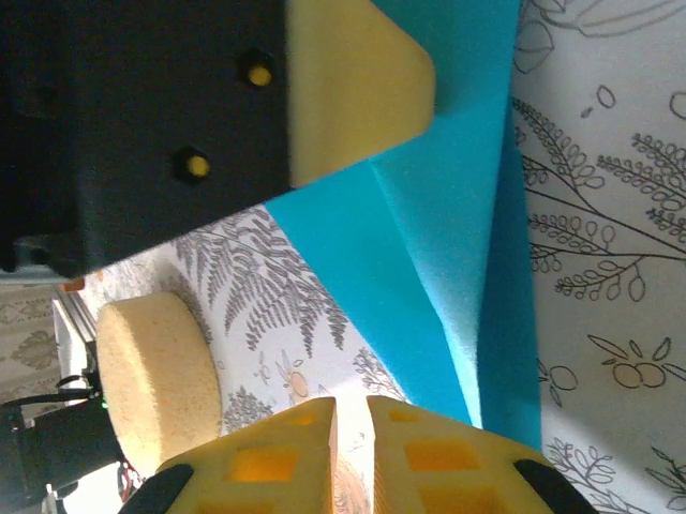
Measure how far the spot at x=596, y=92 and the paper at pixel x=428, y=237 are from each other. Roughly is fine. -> Approximately 47 millimeters
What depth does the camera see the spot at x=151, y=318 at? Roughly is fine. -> Approximately 225 millimeters
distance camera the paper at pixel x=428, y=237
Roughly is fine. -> Approximately 107 millimeters
